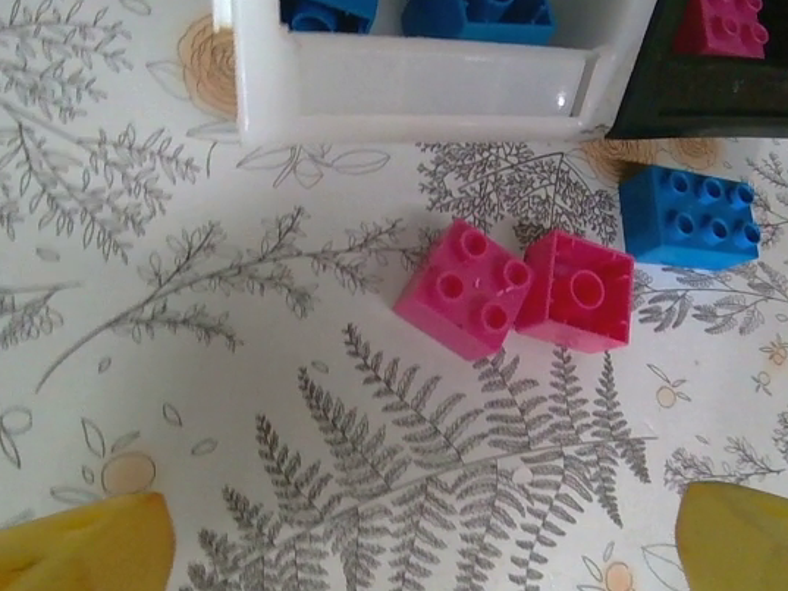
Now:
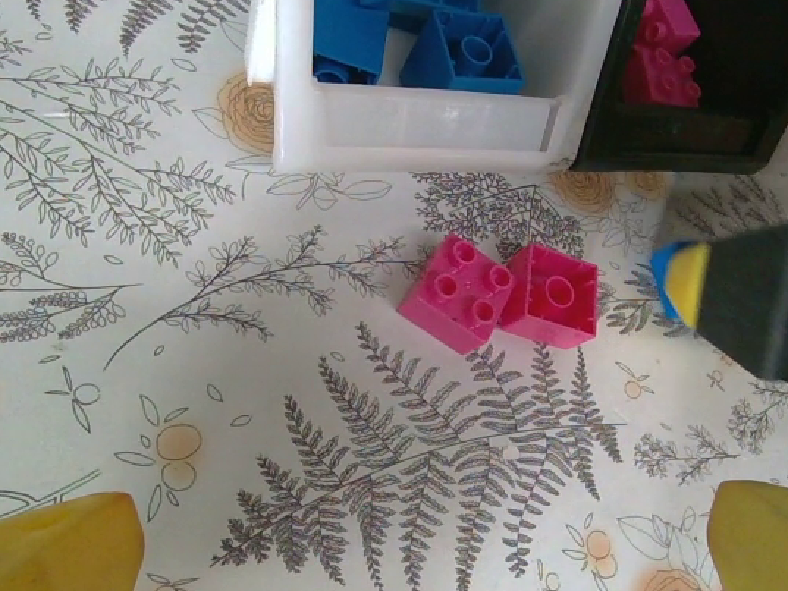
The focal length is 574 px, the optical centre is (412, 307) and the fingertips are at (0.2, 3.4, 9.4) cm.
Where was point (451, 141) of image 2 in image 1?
[460, 105]
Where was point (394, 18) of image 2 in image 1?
out of view
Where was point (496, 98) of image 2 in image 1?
[518, 51]
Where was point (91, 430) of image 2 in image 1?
[22, 464]
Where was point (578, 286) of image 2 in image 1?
[610, 281]
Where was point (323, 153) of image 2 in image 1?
[299, 123]
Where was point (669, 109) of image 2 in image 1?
[729, 60]
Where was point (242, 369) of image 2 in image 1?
[206, 385]
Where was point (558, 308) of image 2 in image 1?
[584, 310]
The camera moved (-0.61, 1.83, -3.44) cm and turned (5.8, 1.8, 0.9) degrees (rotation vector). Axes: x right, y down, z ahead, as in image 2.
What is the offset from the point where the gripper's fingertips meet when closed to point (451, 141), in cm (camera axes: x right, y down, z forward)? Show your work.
Same point in image 1: (460, 105)
Lens distortion: small
Corrected for the turn = (460, 105) rotated by (-5.8, -1.8, -0.9) degrees = (438, 168)
Shift in y = 168 - 141 = 27 px
Pixels from centre = 168 - 307 = -139 px
Depth = (focal length × move down - pixels from centre × move ahead) / shift = (574 × 1.83 - (-139) × (-3.44)) / 27 = (1050.42 - 478.16) / 27 = 572.26 / 27 = 21.2 cm
Right of the camera = (x - centre x) × depth / focal length = (451 - 412) × 21.2 / 574 = 1.4 cm
Down from the camera = (y - centre y) × depth / focal length = (141 - 307) × 21.2 / 574 = -6.1 cm
Offset = (right, down, depth) - fingertips = (1.4, -6.1, 21.2) - (0.2, 3.4, 9.4) = (1.2, -9.5, 11.8) cm
Between the fingers? no
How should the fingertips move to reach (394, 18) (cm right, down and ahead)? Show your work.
Same point in image 1: out of view, so can't triangulate
Depth ≈ 24.0 cm
Right of the camera = (x - centre x) × depth / focal length = (394 - 412) × 24.0 / 574 = -0.8 cm
Down from the camera = (y - centre y) × depth / focal length = (18 - 307) × 24.0 / 574 = -12.1 cm
Offset = (right, down, depth) - fingertips = (-0.8, -12.1, 24.0) - (0.2, 3.4, 9.4) = (-1.0, -15.5, 14.6) cm
Between the fingers? no
